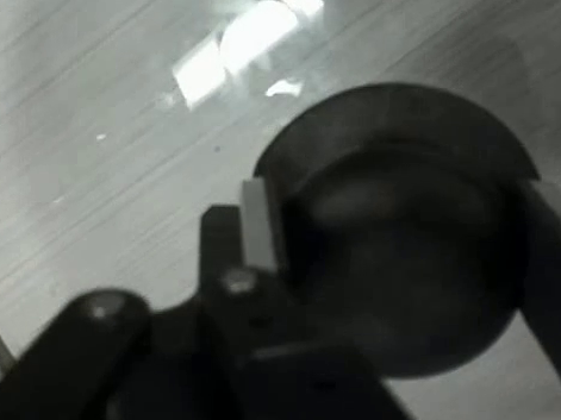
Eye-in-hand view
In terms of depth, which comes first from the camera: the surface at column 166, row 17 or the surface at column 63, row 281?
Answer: surface at column 166, row 17
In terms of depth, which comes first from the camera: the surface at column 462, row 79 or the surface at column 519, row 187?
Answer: surface at column 519, row 187
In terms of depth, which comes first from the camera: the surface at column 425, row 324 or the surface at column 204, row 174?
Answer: surface at column 425, row 324
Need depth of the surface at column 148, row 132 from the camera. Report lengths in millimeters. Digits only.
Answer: 282
